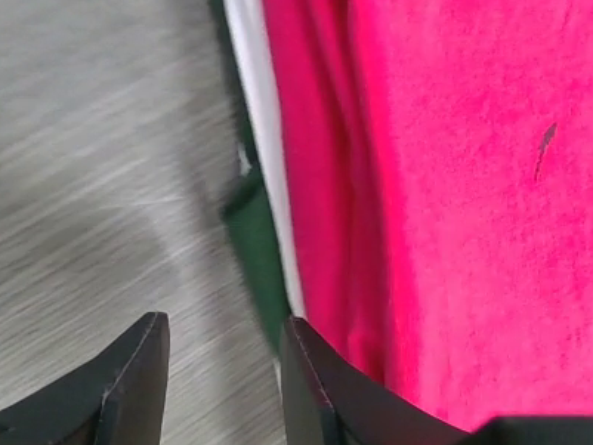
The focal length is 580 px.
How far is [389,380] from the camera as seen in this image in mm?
156

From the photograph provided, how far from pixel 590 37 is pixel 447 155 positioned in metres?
0.06

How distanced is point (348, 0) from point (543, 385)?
12.8cm

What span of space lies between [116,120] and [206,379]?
0.10 m

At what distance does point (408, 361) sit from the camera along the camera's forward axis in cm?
15.2

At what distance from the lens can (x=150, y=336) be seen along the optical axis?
0.12m

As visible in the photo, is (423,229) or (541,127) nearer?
(423,229)

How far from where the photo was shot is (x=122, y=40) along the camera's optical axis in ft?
0.55

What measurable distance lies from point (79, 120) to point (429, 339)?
11.5 centimetres

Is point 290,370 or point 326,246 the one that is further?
point 326,246

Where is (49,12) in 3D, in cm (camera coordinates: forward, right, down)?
(15.6, -6.8, -5.8)

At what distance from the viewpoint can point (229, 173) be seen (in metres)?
0.19

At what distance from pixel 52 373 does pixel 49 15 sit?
0.11 m

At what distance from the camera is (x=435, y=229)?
0.15 metres

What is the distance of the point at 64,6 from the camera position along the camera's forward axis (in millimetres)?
157

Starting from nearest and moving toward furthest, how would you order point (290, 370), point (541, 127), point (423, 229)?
point (290, 370), point (423, 229), point (541, 127)

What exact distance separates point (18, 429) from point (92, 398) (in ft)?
0.05

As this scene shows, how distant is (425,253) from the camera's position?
15.1 cm

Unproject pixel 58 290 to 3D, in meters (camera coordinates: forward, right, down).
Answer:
(0.169, -0.073, 0.021)

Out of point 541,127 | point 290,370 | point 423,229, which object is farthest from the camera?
point 541,127

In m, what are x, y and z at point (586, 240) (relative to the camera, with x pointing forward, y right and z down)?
(0.192, 0.090, 0.006)

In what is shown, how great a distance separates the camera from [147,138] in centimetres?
17.6

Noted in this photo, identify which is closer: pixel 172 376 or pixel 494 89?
pixel 494 89
